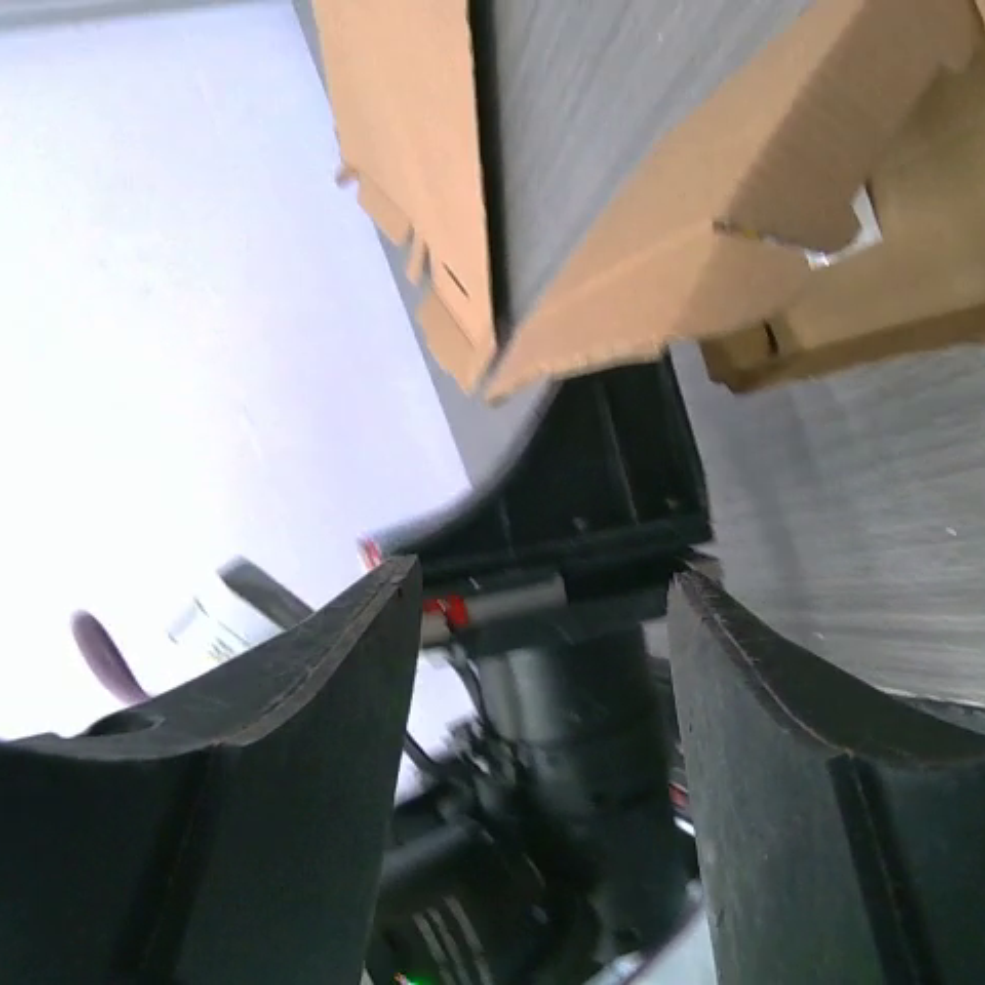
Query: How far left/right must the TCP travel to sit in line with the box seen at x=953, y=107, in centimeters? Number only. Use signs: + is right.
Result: 9.6
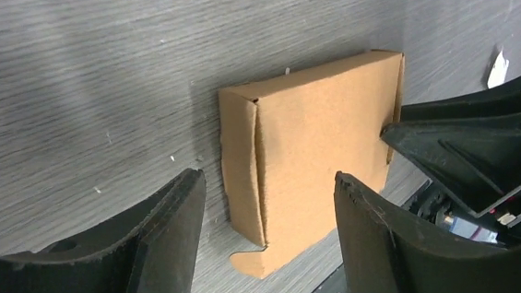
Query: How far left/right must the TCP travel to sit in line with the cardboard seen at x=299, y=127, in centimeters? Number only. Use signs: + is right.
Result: 1.5
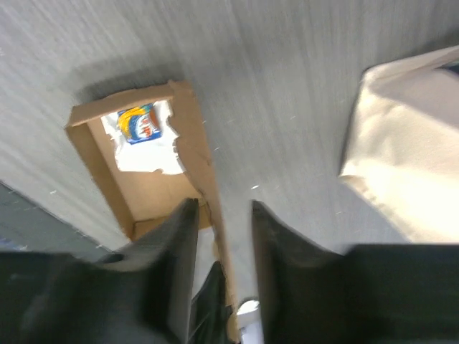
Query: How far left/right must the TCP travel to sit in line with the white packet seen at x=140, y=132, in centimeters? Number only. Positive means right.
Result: -6.3
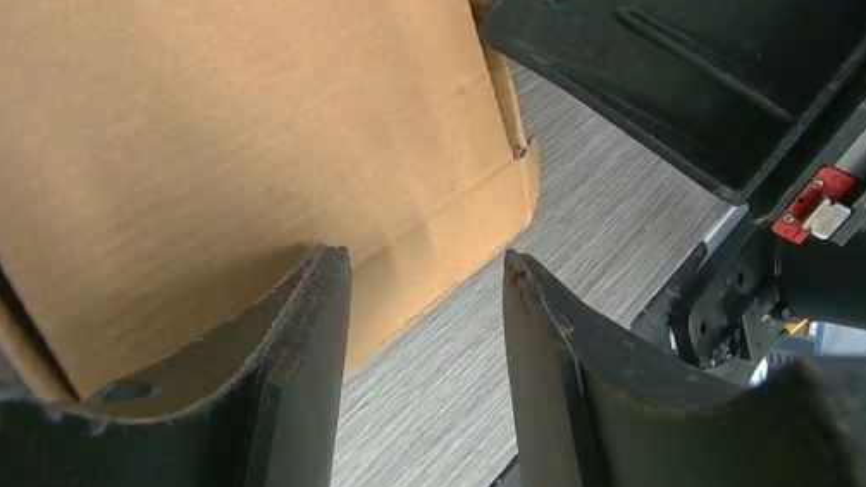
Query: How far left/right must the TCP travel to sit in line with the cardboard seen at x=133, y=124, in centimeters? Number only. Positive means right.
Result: -5.3
